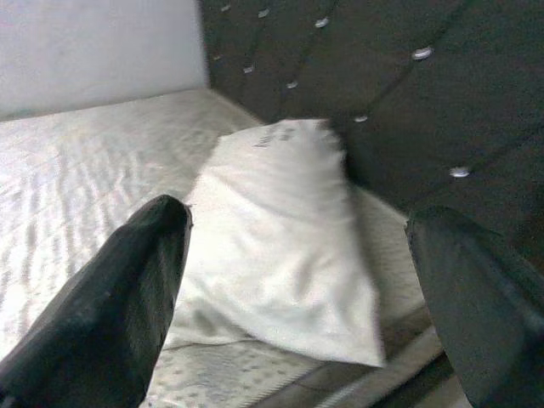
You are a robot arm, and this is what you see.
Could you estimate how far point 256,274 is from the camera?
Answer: 47.1 cm
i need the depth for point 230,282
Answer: 47.2 cm
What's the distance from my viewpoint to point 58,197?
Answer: 85.1 cm
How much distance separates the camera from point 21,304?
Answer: 58.4 cm
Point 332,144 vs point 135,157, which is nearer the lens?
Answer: point 332,144
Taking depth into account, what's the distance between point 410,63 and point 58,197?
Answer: 85.0 cm
